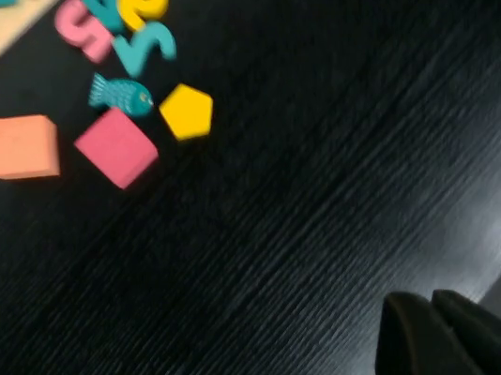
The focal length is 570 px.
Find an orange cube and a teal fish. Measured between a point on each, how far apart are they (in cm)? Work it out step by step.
Orange cube: at (21, 143), depth ≈ 35.9 cm
Teal fish: at (127, 95), depth ≈ 38.2 cm
Difference in the image plane ≈ 7.2 cm
Depth difference = 38.2 - 35.9 = 2.3 cm
Straight-line distance = √(difference in the image plane² + depth difference²) = √(7.2² + 2.3²) = 7.6 cm
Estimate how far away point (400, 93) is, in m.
0.402
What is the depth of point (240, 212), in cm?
38.7
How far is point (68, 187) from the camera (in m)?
0.387
